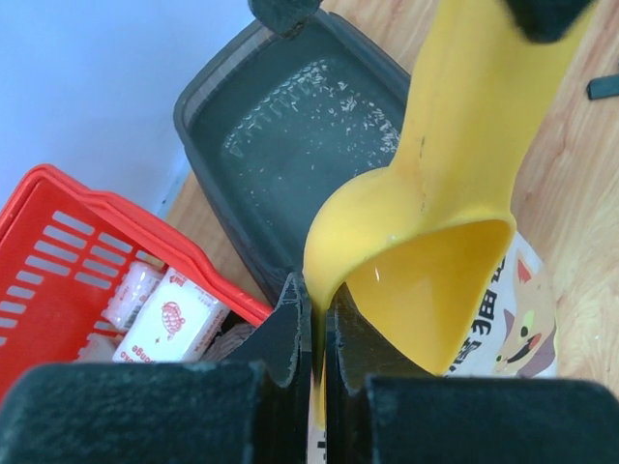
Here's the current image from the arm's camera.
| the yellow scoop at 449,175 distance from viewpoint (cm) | 11 |
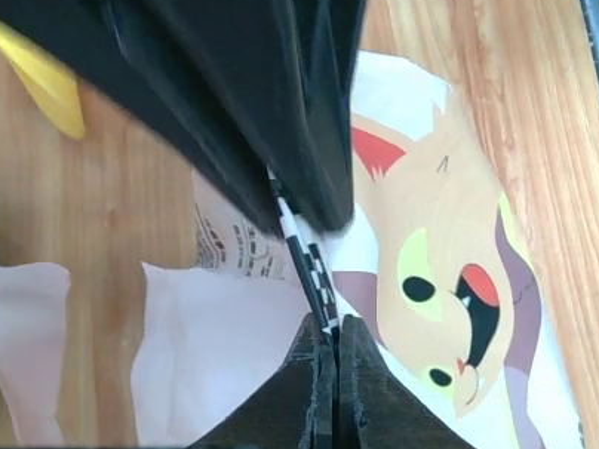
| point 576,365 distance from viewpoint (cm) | 30 |
